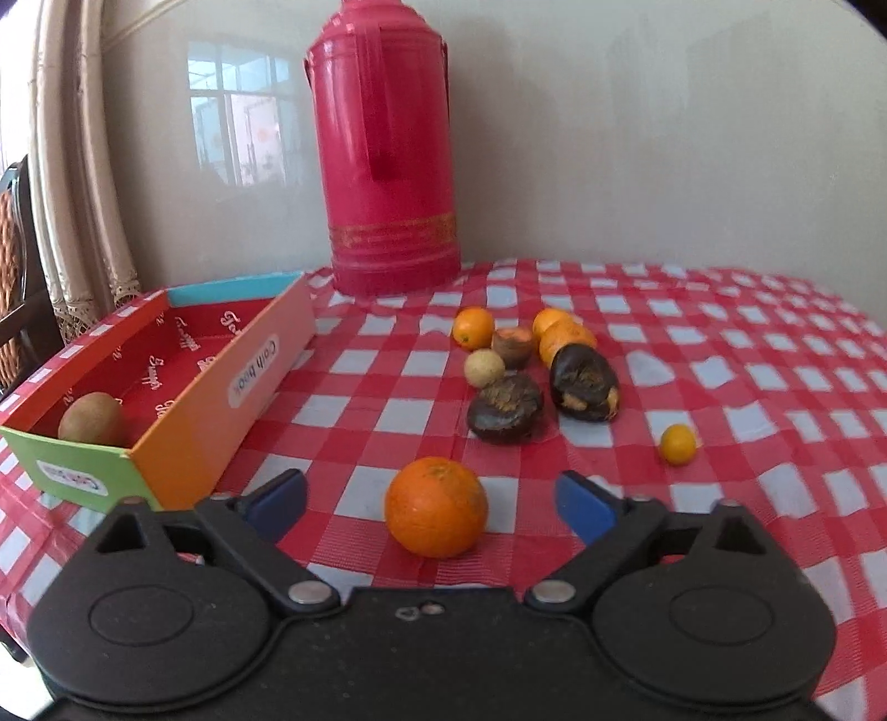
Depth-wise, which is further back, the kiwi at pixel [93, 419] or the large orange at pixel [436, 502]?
kiwi
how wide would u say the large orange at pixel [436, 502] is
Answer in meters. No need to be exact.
0.04
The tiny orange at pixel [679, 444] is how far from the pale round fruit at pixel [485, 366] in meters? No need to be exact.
0.12
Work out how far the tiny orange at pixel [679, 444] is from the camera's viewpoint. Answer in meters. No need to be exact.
0.18
